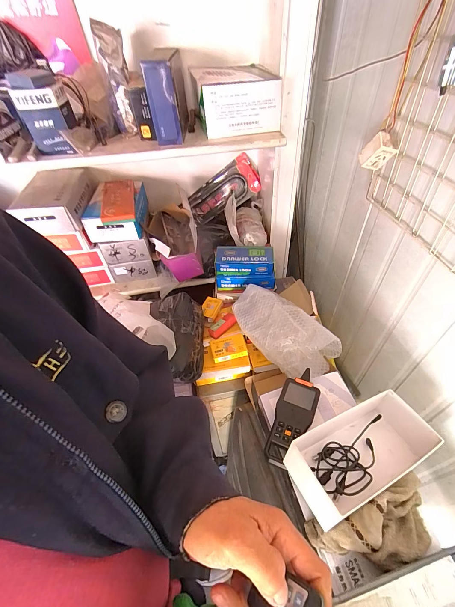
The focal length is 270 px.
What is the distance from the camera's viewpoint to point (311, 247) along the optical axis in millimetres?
1028

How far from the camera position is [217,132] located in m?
0.71

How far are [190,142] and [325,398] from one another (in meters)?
0.67

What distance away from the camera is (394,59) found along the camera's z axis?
20.08 inches

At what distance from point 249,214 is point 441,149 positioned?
1.998ft

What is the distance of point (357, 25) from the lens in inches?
25.72

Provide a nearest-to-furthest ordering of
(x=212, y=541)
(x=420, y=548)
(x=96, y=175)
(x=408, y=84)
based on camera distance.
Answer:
1. (x=212, y=541)
2. (x=420, y=548)
3. (x=408, y=84)
4. (x=96, y=175)

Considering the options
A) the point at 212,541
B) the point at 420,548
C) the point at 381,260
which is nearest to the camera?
the point at 212,541

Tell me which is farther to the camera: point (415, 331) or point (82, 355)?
point (415, 331)

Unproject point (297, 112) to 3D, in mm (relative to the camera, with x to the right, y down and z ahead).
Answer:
(191, -508, 748)

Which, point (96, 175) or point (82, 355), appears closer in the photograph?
point (82, 355)

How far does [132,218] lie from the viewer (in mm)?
753

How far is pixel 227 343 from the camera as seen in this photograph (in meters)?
0.78

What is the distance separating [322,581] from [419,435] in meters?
0.40

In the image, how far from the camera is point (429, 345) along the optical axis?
0.54 m

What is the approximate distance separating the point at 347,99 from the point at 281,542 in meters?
0.91

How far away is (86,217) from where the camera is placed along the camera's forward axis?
772 mm

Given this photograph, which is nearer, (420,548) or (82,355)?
(82,355)

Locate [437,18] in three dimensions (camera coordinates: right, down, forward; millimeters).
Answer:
(326, -438, 424)

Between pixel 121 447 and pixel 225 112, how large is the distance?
0.73m

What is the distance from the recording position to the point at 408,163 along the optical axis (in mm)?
520

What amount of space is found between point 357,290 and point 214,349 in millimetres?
438

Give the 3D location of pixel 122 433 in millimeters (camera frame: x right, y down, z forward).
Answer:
(-96, 121, 256)
